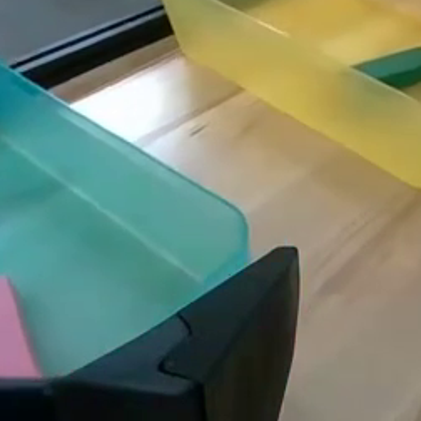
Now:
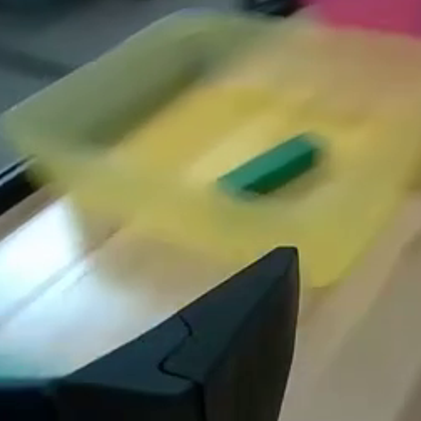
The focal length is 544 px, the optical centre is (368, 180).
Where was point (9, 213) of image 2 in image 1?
[130, 54]
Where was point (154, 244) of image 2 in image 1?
[269, 115]
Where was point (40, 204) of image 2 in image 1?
[160, 54]
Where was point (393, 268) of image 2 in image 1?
out of view
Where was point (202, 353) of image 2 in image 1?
on the gripper
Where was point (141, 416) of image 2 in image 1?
on the gripper
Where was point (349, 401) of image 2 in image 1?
out of view
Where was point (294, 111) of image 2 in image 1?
[409, 24]
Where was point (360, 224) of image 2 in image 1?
out of view
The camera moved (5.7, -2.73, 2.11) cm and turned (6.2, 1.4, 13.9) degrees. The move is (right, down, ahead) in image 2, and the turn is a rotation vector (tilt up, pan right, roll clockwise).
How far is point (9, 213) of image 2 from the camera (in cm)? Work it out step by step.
Same point in image 1: (130, 54)
Lens distortion: too large to triangulate
Estimated depth ≈ 38.8 cm
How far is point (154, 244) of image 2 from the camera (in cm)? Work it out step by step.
Same point in image 1: (269, 115)
Lens distortion: small
With the camera's turn undone = (269, 115) rotated by (-6.2, -1.4, -13.9) degrees = (250, 201)
Parallax in x = 250 - 154 = 96 px
Pixels from centre = 250 - 368 = -118 px
Depth = (focal length × move right - pixels from centre × move ahead) / parallax = (544 × 5.7 - (-118) × 2.11) / 96 = (3100.8 - (-248.98)) / 96 = 3349.78 / 96 = 34.9 cm
